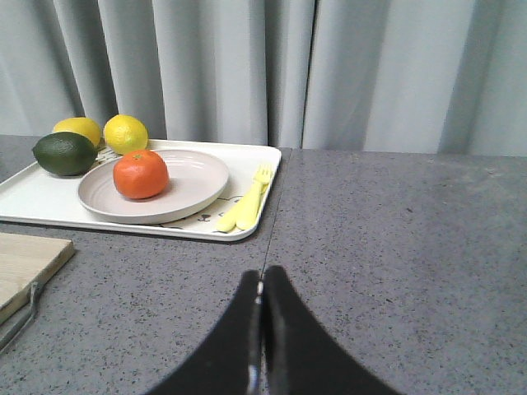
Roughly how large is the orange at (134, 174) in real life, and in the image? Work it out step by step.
Actual size ≈ 6.8 cm
Edge pixels: (114, 178), (167, 169)
Apparent size = √((167 - 114)² + (178 - 169)²) = 54 px
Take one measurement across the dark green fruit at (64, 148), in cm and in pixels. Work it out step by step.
Actual size ≈ 6.4 cm
Edge pixels: (64, 132), (64, 175)
Apparent size = 175 - 132 = 43 px
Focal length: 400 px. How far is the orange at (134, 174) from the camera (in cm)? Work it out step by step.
Distance from the camera = focal length × actual size / apparent size = 400 × 6.8 / 54 = 50.4 cm
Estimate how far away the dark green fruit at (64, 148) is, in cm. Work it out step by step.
Distance from the camera = focal length × actual size / apparent size = 400 × 6.4 / 43 = 59.5 cm
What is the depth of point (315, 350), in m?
0.073
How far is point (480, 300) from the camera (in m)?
0.375
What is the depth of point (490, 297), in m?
0.378
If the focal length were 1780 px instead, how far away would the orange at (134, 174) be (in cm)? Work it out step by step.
Distance from the camera = focal length × actual size / apparent size = 1780 × 6.8 / 54 = 224.1 cm
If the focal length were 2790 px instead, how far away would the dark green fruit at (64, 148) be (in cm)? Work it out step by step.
Distance from the camera = focal length × actual size / apparent size = 2790 × 6.4 / 43 = 415.3 cm
